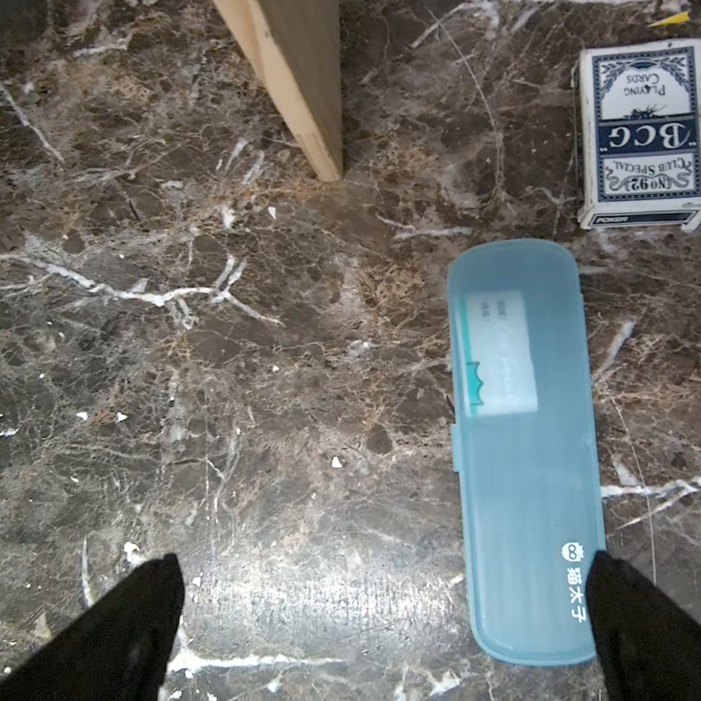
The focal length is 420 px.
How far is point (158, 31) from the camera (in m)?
0.300
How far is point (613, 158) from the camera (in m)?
0.237
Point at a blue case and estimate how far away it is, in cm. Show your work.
Location: (524, 443)
Edges: (453, 460), (595, 447)
Apparent size = √((595 − 453)² + (460 − 447)²) = 143 px
Real size ≈ 7.8 cm
Depth = focal length × real size ÷ apparent size = 420 × 7.8 ÷ 143 = 22.9 cm
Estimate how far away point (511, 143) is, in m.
0.263
